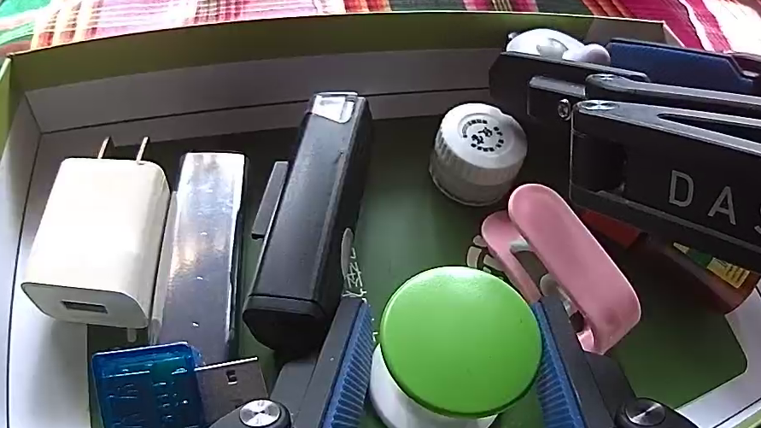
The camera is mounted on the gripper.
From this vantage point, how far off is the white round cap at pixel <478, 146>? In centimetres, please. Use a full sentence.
Measured from the camera, the white round cap at pixel <478, 146> is 15.2 centimetres away.
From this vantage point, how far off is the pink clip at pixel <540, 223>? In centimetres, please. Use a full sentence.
Measured from the camera, the pink clip at pixel <540, 223> is 13.2 centimetres away.
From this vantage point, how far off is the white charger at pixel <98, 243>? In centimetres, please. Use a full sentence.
Measured from the camera, the white charger at pixel <98, 243> is 10.4 centimetres away.
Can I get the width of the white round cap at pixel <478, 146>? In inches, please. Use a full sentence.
The width of the white round cap at pixel <478, 146> is 1.0 inches.
